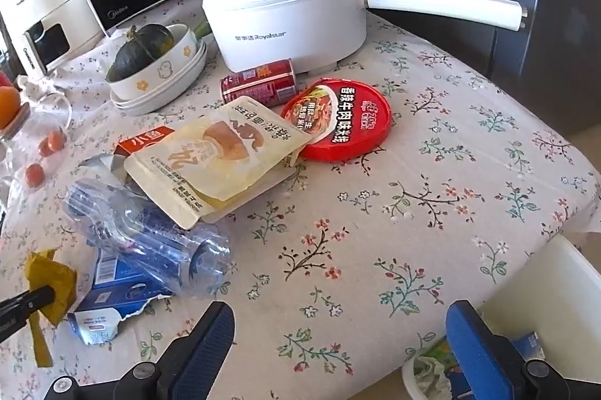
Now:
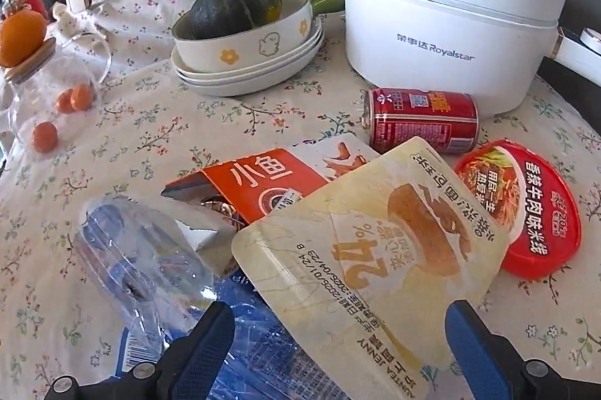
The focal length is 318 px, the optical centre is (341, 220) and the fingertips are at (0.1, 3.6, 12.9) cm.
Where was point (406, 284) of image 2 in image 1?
[208, 166]
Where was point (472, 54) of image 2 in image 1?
[282, 31]
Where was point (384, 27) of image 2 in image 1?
[227, 35]
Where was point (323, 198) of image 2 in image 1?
[168, 138]
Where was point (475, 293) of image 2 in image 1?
[260, 167]
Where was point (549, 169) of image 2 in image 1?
[365, 87]
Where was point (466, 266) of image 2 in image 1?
[255, 153]
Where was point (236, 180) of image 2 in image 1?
[133, 144]
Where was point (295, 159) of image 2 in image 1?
[168, 128]
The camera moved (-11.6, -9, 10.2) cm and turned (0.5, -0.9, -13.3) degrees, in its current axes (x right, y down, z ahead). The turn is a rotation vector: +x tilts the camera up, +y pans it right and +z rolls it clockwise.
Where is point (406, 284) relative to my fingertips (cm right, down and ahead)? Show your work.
Match in image 1: (208, 166)
Lens distortion: too large to triangulate
Depth by eye ≈ 13.0 cm
Right of the camera = (x − centre x) × depth / focal length = (406 − 341) × 13.0 / 318 = 2.7 cm
Down from the camera = (y − centre y) × depth / focal length = (284 − 220) × 13.0 / 318 = 2.6 cm
From the fingertips = (right, down, depth) − fingertips = (2.7, 2.6, 13.0) − (0.1, 3.6, 12.9) = (2.6, -1.0, 0.1) cm
Is that point where the fingertips would close? maybe
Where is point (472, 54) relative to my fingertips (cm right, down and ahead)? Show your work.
Match in image 1: (282, 31)
Lens distortion: too large to triangulate
Depth by eye ≈ 21.6 cm
Right of the camera ≈ 10.6 cm
Down from the camera ≈ -13.4 cm
From the fingertips = (right, down, depth) − fingertips = (10.6, -13.4, 21.6) − (0.1, 3.6, 12.9) = (10.5, -17.0, 8.7) cm
Is that point where the fingertips would close? no
